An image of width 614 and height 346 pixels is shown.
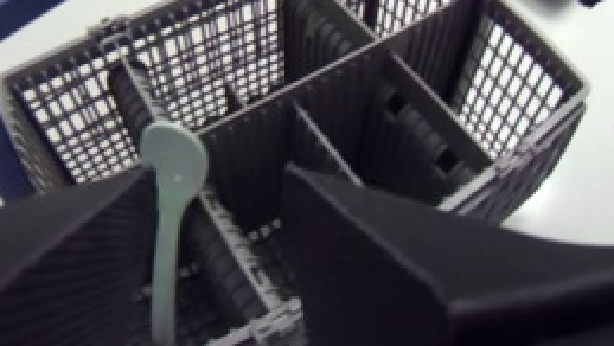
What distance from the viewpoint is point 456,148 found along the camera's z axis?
231 mm

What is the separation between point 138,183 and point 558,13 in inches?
15.83

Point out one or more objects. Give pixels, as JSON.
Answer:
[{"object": "pale green utensil", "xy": [171, 250]}]

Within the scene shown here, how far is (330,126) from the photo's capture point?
0.259m

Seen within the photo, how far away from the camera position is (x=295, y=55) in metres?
0.282

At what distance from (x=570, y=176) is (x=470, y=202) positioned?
16.0 centimetres

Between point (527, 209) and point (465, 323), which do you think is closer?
point (465, 323)

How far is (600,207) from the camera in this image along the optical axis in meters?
0.311

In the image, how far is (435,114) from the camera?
233 mm

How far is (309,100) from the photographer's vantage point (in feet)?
0.774

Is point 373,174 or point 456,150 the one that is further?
point 373,174

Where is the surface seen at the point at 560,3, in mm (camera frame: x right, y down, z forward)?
(218, -128, 402)

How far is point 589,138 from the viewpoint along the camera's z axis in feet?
1.105

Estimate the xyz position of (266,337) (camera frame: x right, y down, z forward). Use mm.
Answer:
(-12, 59, 185)

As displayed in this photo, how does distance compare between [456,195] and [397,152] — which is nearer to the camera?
[456,195]

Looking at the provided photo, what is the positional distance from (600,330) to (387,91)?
210 mm

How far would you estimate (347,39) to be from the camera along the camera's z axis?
252 mm

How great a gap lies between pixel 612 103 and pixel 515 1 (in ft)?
0.386
